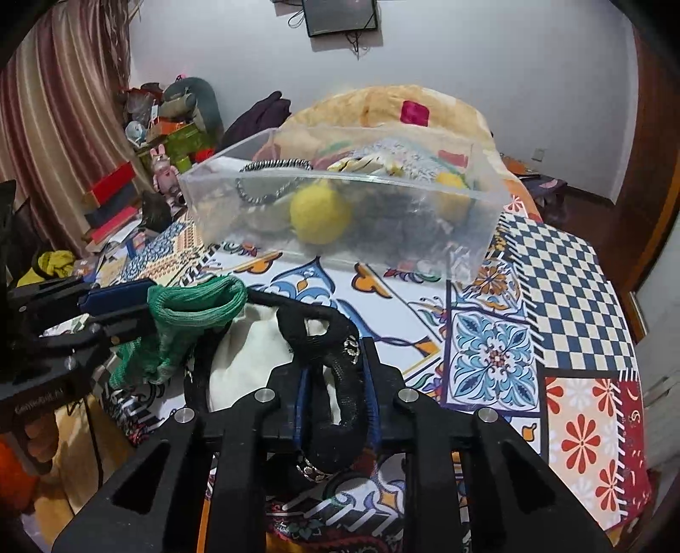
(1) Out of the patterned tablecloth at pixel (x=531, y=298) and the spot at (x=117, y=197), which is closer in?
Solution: patterned tablecloth at pixel (x=531, y=298)
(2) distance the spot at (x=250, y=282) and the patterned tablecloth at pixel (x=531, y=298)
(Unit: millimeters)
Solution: 223
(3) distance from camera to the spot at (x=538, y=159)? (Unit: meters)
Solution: 1.207
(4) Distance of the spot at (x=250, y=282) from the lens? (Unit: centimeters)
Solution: 19.8
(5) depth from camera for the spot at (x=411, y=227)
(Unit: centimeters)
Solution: 16.2
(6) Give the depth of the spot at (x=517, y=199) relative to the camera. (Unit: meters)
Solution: 0.360
